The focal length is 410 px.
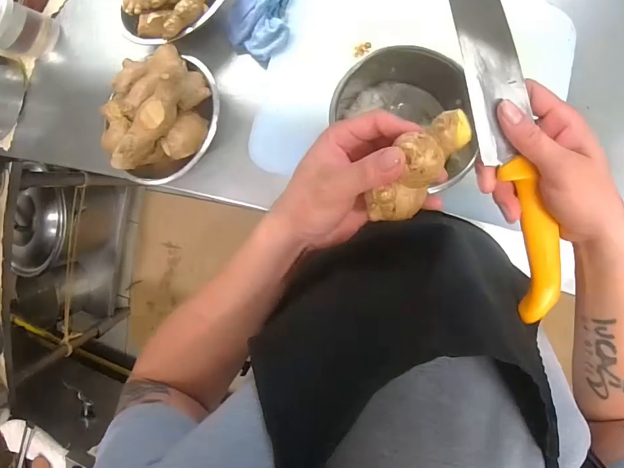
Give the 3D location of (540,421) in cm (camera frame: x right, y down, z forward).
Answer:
(13.9, 11.4, 20.0)

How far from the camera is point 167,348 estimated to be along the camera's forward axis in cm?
34.0

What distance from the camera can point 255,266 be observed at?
1.084ft

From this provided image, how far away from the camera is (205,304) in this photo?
0.338m

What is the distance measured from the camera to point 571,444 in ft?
0.620

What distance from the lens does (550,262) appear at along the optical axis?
27.9 centimetres

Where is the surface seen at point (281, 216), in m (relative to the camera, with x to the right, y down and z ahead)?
(-0.023, -0.014, 0.312)

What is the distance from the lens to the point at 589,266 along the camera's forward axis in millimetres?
263

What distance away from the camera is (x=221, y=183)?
0.536 meters

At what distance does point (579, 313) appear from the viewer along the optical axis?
0.295 meters

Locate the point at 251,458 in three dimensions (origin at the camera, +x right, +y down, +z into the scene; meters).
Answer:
(-0.034, 0.111, 0.180)

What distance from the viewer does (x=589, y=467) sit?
18.6 centimetres
